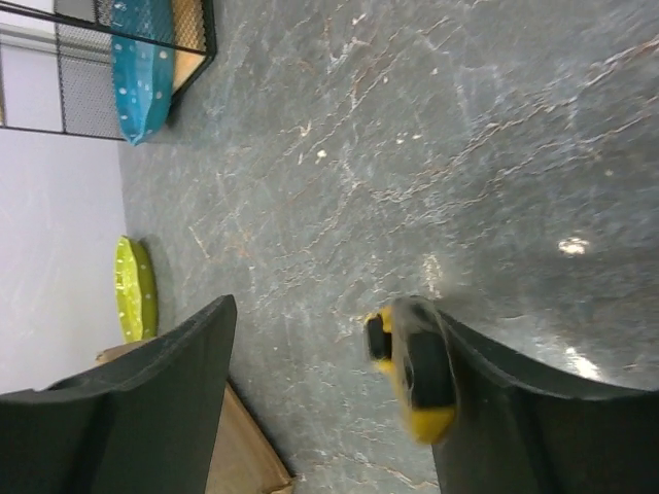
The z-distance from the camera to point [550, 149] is 14.3 cm.
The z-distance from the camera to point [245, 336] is 35.7 cm.
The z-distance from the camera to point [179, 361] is 8.9 cm.
